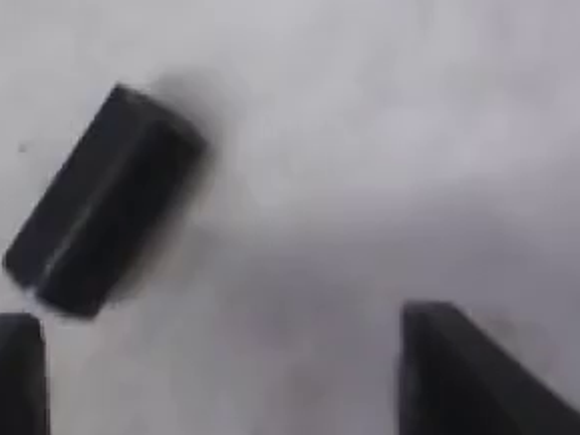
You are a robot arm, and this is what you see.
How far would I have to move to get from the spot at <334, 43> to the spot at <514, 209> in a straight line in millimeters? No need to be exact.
~39 mm
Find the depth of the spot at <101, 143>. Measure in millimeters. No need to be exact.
~154 mm
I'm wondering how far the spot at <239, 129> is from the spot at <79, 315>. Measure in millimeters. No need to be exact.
~40 mm
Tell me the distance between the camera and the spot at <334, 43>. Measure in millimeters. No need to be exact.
~161 mm
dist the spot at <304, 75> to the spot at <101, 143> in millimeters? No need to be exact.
~35 mm
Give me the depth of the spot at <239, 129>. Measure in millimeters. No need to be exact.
~164 mm
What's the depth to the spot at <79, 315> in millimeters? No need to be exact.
~156 mm
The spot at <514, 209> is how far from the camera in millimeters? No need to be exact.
~155 mm
